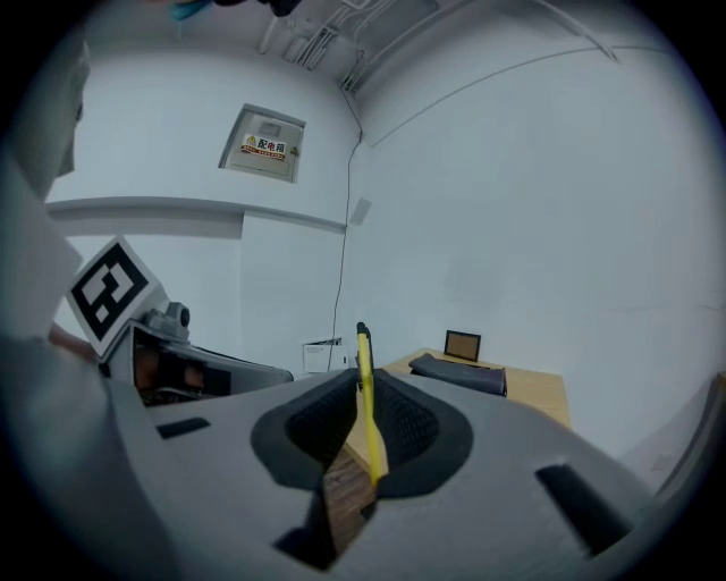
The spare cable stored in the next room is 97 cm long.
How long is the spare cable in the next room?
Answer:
97 cm
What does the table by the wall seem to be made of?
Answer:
light-coloured wood
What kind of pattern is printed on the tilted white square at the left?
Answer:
a black-and-white square marker pattern
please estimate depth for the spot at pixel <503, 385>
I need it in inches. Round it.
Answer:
11 in
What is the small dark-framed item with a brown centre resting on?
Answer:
the table
